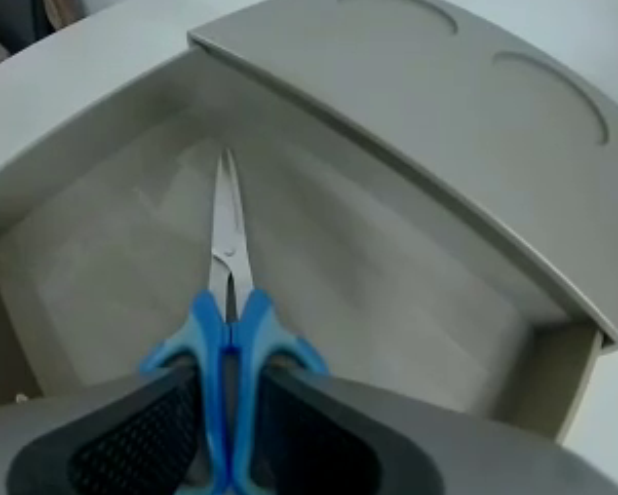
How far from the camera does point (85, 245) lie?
0.135 metres

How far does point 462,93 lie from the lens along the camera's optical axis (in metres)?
0.140

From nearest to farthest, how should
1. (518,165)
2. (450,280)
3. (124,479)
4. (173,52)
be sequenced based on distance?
(124,479) < (518,165) < (450,280) < (173,52)

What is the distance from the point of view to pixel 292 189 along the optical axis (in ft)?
0.542

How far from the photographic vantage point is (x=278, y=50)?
0.444ft

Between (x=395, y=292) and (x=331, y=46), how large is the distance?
126 millimetres

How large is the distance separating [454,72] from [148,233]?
181mm

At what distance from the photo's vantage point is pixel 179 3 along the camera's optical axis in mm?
267

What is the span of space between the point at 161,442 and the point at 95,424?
0.028 m

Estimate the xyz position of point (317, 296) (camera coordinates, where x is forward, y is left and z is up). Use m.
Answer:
(0.144, -0.004, -0.023)

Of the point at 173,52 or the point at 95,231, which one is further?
the point at 173,52

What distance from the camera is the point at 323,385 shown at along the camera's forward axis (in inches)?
3.78

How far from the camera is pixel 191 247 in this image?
14.5 centimetres

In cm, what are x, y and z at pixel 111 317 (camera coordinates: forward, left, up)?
(12.4, 9.0, -3.5)

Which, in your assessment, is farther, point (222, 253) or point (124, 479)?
point (222, 253)

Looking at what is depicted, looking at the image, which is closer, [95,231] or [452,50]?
[95,231]

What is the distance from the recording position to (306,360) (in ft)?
0.398

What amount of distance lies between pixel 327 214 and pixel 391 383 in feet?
0.279

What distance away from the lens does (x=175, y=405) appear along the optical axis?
3.45 inches

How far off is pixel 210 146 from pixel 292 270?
0.294 feet

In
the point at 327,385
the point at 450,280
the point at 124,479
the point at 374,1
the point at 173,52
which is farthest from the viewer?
the point at 173,52

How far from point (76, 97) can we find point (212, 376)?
23.8 centimetres

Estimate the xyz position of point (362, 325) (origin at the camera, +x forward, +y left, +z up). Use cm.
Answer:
(14.1, -2.4, -3.5)
